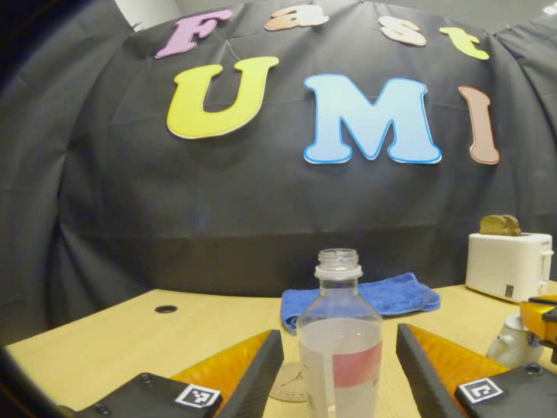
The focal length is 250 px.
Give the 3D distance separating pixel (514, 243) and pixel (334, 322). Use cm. My estimate is 49.7 centimetres.
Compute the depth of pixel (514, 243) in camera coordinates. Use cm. It's 33.9 centimetres away.
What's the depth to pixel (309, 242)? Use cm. I'd say 60.0 centimetres.
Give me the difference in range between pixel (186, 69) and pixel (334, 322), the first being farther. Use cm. Pixel (186, 69) is farther by 56.9 centimetres.
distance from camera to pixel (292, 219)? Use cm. 61.0 centimetres.
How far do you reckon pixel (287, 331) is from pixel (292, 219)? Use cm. 30.7 centimetres or so.
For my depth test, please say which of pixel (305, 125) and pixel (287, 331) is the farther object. I'd go with pixel (305, 125).
